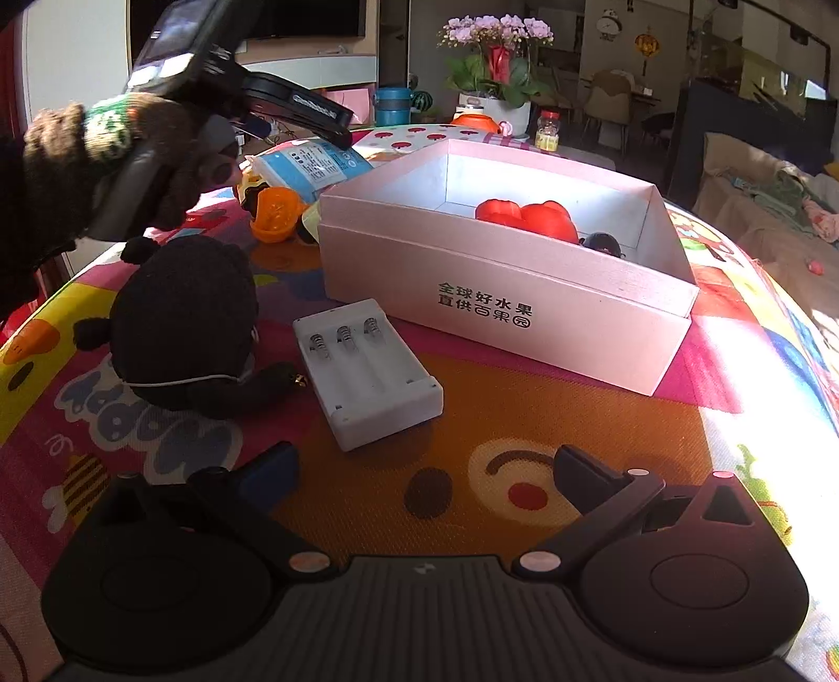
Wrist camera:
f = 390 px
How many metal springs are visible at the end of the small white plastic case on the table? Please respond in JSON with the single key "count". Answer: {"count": 3}
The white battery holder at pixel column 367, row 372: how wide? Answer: 4.8cm
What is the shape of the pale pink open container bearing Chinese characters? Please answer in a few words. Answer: A rectangular box
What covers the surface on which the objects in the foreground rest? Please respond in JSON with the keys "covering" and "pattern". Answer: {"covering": "tablecloth", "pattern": "colourful cartoon print"}
